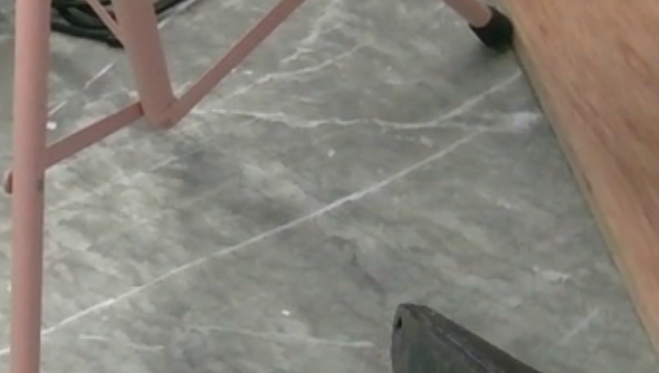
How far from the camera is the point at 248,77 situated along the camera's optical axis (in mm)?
535

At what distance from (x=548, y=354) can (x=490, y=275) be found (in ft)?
0.161

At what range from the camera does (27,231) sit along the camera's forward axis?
328mm

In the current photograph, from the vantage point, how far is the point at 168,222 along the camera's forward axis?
0.469m

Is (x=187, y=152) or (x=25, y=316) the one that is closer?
(x=25, y=316)

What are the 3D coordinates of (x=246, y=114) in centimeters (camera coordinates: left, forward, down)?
(5.2, 51.6, -4.4)

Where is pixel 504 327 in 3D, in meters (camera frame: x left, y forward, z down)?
(-0.083, 0.429, 0.070)

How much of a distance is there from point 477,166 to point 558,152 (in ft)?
0.148

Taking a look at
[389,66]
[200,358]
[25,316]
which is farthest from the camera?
[389,66]

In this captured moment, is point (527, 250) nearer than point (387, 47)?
Yes

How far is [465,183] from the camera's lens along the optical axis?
482 millimetres

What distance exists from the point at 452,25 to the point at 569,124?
109 mm

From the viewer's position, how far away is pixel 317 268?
0.450 meters

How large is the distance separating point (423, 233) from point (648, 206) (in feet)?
0.363

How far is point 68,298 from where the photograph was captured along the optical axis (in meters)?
0.438

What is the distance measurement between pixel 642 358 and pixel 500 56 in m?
0.204

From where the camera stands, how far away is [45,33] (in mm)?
309

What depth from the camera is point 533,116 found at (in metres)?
0.511

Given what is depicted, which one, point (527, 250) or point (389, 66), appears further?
point (389, 66)

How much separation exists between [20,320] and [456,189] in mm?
250

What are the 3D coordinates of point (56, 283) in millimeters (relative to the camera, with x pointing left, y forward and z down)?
(151, 444, 54)

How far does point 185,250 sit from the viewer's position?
0.457 metres

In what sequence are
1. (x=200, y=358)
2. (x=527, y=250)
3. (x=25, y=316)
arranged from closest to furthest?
1. (x=25, y=316)
2. (x=200, y=358)
3. (x=527, y=250)
